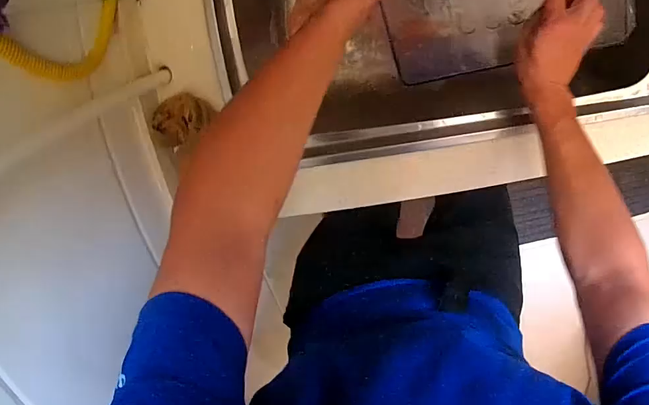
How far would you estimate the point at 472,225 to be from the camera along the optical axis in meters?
0.718

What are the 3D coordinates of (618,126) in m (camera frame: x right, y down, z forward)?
(0.421, -0.099, 0.467)

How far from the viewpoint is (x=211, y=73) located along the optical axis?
0.515 metres

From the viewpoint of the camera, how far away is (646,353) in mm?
224

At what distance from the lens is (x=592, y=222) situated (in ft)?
1.111

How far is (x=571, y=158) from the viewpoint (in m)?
0.367

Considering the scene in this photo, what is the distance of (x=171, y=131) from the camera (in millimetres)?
538

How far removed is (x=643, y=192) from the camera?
1.206 m

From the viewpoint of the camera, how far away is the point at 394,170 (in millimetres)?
583

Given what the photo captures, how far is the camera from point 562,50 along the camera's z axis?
36.4 cm
